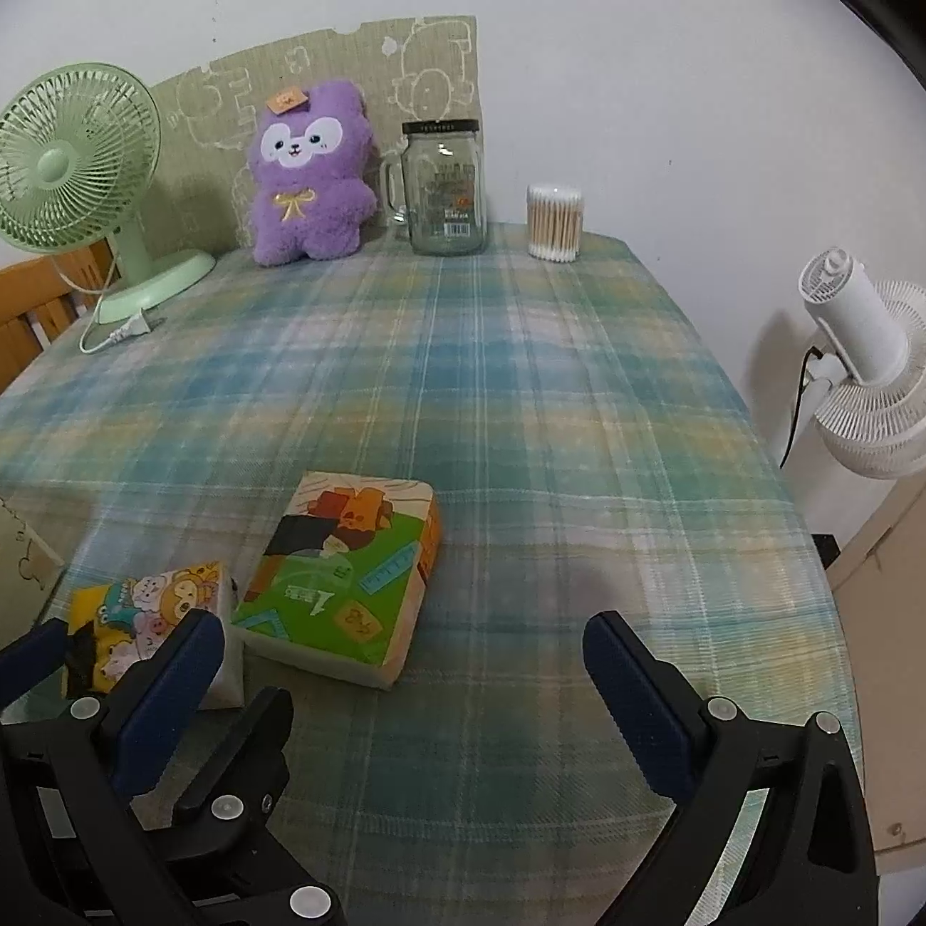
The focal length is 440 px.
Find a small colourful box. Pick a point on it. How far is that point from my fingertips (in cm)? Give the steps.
Where the fingertips would meet: pixel (406, 611), depth ~ 12.9 cm
Small colourful box: pixel (333, 599), depth ~ 13.0 cm
Ahead = object depth - fingertip depth = 13.0 - 12.9 = 0.1 cm
Right of the fingertips ~ -2.2 cm
Down from the fingertips ~ -0.3 cm
Distance = sqrt(ahead**2 + right**2 + down**2) = sqrt(0.1**2 + (-2.2)**2 + (-0.3)**2) = 2.2 cm
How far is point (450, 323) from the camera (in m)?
0.286
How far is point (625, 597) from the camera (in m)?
0.145
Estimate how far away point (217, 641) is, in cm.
10.0
